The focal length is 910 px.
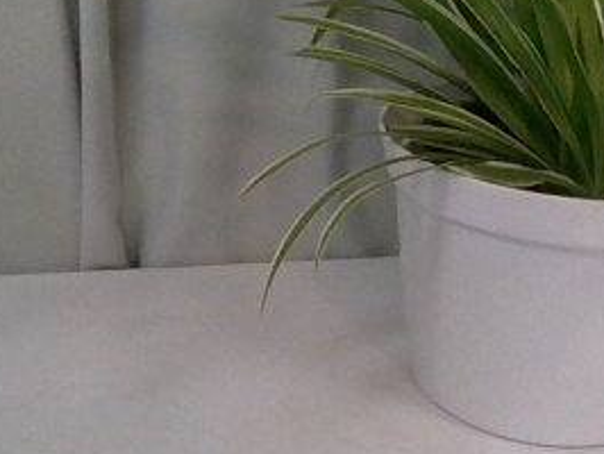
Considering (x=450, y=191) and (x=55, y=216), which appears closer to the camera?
(x=450, y=191)

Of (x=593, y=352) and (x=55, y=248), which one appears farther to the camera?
(x=55, y=248)

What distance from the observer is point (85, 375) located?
1.573ft

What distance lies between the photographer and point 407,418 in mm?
441

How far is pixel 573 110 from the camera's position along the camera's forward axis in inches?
15.33

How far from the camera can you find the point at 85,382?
0.473 m

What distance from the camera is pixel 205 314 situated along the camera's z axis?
53.9cm

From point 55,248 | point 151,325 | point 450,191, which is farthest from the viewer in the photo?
point 55,248

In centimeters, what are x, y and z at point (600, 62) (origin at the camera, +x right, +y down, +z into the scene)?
(11.7, -6.4, 36.2)

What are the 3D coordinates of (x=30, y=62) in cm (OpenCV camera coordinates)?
(-15.1, -9.0, 52.0)

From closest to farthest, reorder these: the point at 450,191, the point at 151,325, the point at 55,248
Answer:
the point at 450,191
the point at 151,325
the point at 55,248

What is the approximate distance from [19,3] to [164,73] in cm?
8.7

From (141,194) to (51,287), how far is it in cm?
8.2

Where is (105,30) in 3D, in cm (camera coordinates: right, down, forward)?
(-10.7, -10.6, 51.2)

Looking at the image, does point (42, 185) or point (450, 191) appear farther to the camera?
point (42, 185)

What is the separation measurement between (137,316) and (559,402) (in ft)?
0.834

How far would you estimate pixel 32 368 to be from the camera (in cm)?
48.5

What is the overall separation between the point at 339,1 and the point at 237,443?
0.244 meters

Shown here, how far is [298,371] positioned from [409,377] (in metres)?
0.060

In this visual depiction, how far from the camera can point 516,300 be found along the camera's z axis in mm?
382

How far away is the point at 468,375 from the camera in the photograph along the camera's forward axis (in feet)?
1.379

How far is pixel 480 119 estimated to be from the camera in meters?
0.430

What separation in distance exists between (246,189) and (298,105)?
0.201 feet
